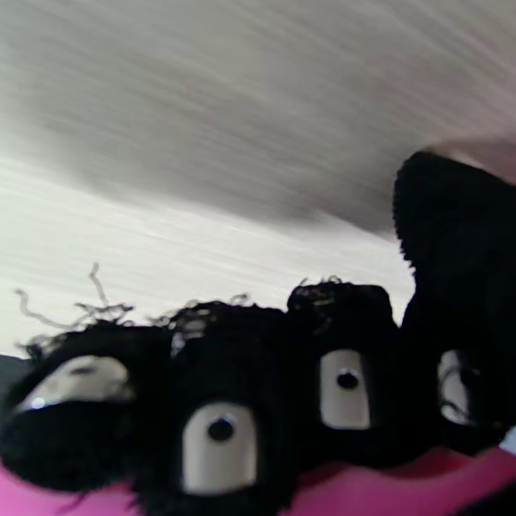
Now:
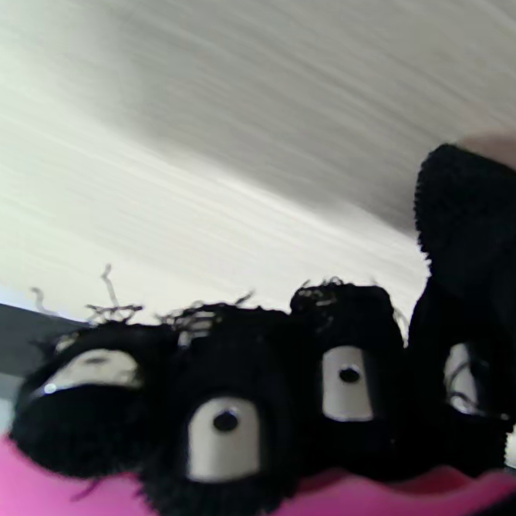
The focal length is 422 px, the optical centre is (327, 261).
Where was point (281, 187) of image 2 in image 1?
out of view
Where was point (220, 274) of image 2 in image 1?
out of view
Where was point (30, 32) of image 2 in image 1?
out of view
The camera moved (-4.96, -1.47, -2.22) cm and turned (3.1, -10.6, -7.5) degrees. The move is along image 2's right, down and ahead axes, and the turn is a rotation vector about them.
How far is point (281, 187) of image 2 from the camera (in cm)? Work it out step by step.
Same point in image 1: out of view, so can't triangulate
Depth ≈ 11.8 cm
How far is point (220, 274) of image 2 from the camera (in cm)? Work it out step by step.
Same point in image 1: out of view, so can't triangulate
Depth ≈ 18.4 cm
